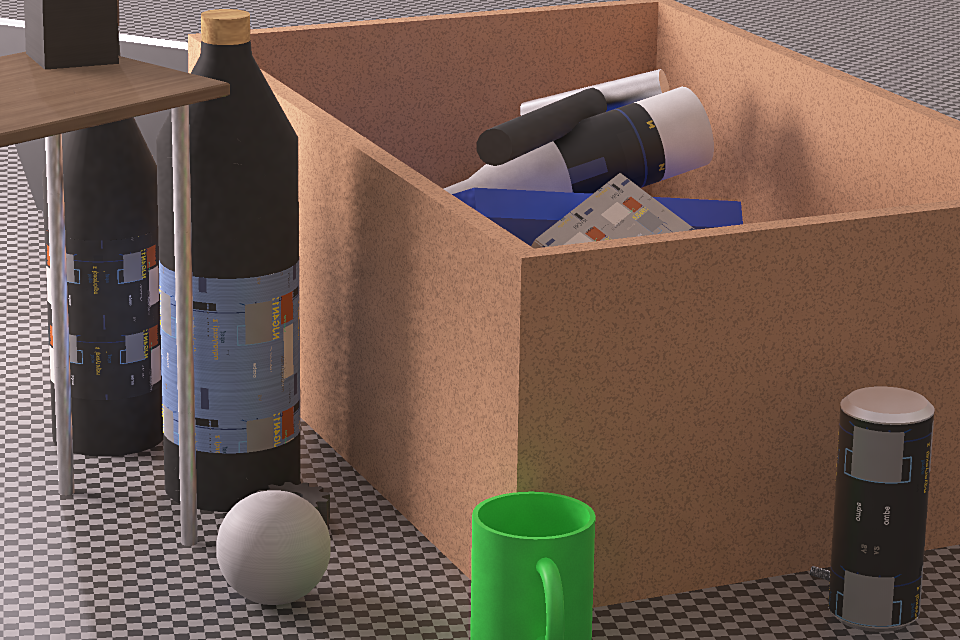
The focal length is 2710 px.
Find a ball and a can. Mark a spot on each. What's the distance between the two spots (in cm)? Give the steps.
Ball: pixel (273, 547), depth ≈ 154.8 cm
Can: pixel (880, 508), depth ≈ 153.3 cm
Gap across the image ≈ 34.5 cm
Depth gap = 154.8 - 153.3 = 1.5 cm
Distance = √(gap across the image² + depth gap²) = √(34.5² + 1.5²) = 34.5 cm
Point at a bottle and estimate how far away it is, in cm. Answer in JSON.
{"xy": [235, 278], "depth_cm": 166.8}
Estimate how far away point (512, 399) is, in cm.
153.2
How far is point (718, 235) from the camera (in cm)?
154.5
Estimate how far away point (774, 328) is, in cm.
158.0
